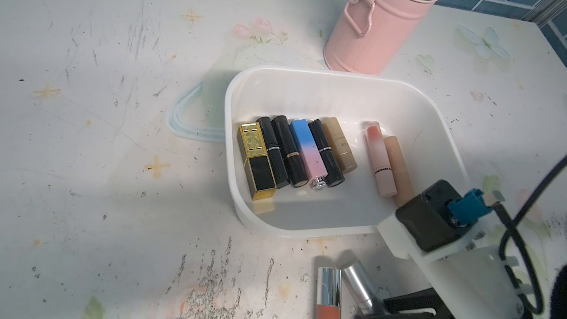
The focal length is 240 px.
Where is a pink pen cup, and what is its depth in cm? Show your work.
Location: (379, 18)
Opposite edges: (344, 7), (403, 41)
Span in pixels = sqrt((403 - 344)**2 + (41 - 7)**2) = 68 px
Actual span ~ 8.3 cm
Distance = focal length * actual span / span in pixels = 240 * 8.3 / 68 = 29.3 cm
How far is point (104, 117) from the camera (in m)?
0.259
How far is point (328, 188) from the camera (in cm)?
28.8
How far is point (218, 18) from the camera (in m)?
0.350
